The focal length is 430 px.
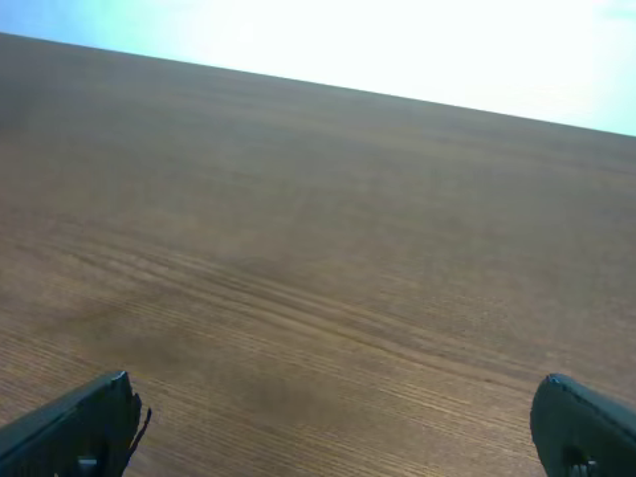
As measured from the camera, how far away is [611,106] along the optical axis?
20.32 inches

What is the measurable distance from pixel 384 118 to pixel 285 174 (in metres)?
0.178

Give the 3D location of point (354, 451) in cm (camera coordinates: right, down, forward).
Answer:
(2.0, 11.5, 23.2)

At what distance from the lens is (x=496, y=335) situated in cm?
29.0

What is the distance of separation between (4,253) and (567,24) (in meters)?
0.608

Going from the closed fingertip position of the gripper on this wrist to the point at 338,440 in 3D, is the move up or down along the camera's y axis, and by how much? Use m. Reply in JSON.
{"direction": "down", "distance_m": 0.077}

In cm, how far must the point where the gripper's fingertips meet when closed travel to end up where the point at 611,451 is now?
5.2

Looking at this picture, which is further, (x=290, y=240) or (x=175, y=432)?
(x=290, y=240)

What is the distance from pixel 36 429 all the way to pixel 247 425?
0.190 metres

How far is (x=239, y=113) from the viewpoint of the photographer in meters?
0.543

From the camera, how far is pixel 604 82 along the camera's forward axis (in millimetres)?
503

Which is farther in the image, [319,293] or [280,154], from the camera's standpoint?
[280,154]

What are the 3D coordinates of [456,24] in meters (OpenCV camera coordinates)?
(0.171, -0.263, 0.519)

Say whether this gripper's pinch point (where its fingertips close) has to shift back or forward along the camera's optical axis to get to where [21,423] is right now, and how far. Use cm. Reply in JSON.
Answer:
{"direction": "back", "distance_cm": 2.6}

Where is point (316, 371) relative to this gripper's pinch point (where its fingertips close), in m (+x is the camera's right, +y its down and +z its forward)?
(-0.004, 0.048, 0.173)

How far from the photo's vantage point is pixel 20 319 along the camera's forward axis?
0.295 meters

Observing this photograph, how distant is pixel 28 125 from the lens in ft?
1.660

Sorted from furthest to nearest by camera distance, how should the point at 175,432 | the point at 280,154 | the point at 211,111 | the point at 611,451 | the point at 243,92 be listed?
1. the point at 243,92
2. the point at 211,111
3. the point at 280,154
4. the point at 175,432
5. the point at 611,451

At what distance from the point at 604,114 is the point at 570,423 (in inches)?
22.73

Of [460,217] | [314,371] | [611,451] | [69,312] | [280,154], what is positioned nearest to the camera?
[611,451]

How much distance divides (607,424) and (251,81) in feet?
2.058

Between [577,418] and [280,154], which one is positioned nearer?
[577,418]

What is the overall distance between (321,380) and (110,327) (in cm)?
14.6

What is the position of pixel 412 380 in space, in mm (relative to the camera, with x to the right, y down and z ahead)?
(59, 88, 264)

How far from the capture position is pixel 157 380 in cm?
26.2

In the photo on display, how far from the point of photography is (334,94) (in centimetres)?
59.4

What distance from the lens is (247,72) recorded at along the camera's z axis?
65.0 centimetres
